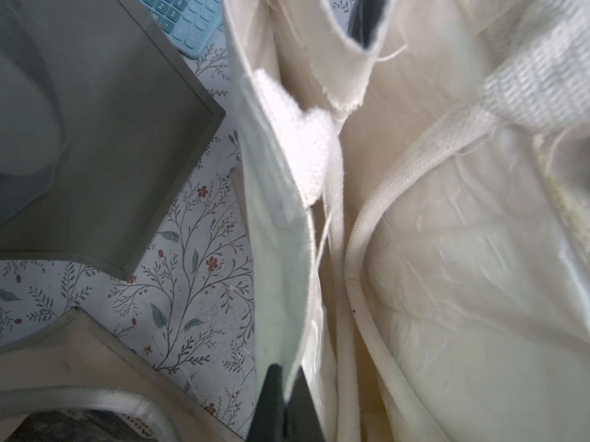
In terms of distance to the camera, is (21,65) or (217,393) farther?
(217,393)

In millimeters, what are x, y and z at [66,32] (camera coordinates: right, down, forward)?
(-153, -118, 176)

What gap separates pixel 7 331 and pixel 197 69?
40.7 centimetres

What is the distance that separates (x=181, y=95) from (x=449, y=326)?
31.6 centimetres

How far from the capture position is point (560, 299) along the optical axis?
10.0cm

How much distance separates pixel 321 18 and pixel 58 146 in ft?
0.764

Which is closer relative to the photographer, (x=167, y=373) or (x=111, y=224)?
(x=111, y=224)

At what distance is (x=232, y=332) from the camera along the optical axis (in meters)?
0.336

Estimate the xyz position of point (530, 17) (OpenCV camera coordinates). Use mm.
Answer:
(73, -59, 88)

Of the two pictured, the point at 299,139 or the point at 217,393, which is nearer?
the point at 299,139

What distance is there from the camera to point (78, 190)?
24.0cm

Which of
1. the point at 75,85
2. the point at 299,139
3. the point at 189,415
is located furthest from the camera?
the point at 189,415

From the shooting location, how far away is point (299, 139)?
2.83 inches

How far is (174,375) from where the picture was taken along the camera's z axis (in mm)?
327

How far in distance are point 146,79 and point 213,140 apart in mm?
125

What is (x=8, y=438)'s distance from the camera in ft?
0.581

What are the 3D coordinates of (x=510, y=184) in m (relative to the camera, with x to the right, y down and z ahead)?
(0.074, -0.012, 0.097)

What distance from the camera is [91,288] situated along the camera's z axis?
1.112 ft

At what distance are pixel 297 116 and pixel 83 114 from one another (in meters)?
0.226

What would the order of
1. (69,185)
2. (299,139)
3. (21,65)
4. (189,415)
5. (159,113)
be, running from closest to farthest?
1. (299,139)
2. (21,65)
3. (69,185)
4. (159,113)
5. (189,415)

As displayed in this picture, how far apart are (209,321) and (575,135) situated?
34.8cm

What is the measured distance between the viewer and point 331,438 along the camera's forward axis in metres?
0.123

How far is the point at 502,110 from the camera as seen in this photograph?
0.081 meters
